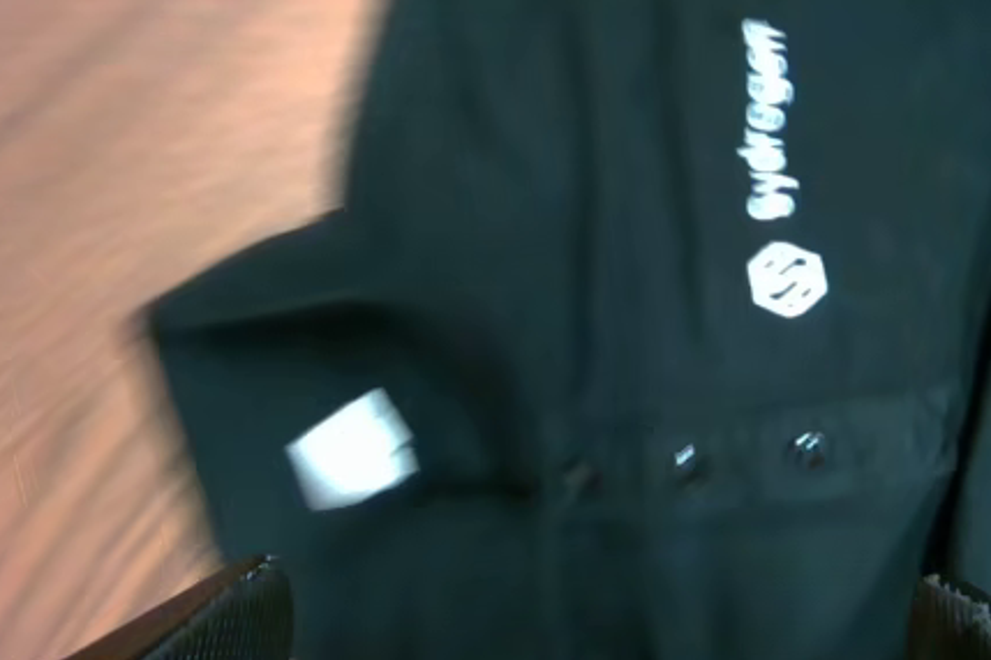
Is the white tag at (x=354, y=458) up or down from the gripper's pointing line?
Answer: down
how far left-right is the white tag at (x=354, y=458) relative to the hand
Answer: left 7.8 cm
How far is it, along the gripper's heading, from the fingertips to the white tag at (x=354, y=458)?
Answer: around 12.2 cm
